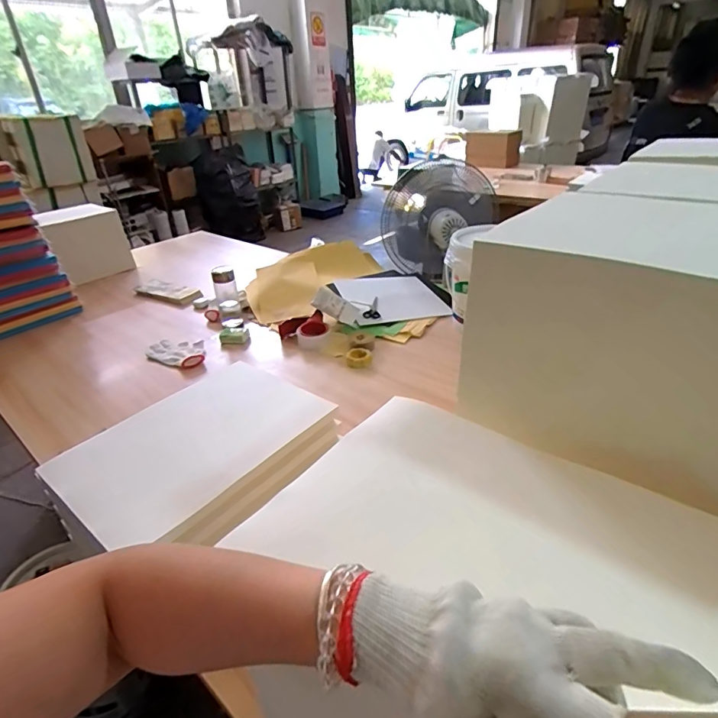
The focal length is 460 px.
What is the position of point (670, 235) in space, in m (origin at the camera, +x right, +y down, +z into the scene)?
(0.329, -0.130, 0.484)

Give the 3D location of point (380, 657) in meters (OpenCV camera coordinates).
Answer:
(0.011, 0.157, 0.241)

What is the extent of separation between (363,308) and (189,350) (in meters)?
0.51

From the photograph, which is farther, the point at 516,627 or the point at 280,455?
the point at 280,455

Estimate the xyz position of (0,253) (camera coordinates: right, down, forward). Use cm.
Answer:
(-106.9, -31.3, 136.6)

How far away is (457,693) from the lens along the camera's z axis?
21.7 centimetres

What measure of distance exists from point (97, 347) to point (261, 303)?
1.657 ft

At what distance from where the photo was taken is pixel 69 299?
5.031ft

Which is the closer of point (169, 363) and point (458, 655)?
point (458, 655)

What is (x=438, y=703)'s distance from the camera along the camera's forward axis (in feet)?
0.72

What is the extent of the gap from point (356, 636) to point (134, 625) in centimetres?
14.6

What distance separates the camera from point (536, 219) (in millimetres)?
505

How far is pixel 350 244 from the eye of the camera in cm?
169.4

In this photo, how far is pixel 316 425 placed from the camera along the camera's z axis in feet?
2.39

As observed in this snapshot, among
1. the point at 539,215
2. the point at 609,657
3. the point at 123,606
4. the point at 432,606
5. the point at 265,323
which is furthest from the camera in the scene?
the point at 265,323

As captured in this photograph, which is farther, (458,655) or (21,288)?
(21,288)

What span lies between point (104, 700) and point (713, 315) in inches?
59.35

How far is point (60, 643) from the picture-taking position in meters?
0.27

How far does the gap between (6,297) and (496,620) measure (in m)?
1.66

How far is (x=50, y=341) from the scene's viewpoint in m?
1.48

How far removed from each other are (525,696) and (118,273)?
6.807 ft

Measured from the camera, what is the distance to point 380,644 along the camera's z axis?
243mm

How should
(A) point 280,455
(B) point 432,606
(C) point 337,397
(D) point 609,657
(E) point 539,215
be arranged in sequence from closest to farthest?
(D) point 609,657 < (B) point 432,606 < (E) point 539,215 < (A) point 280,455 < (C) point 337,397
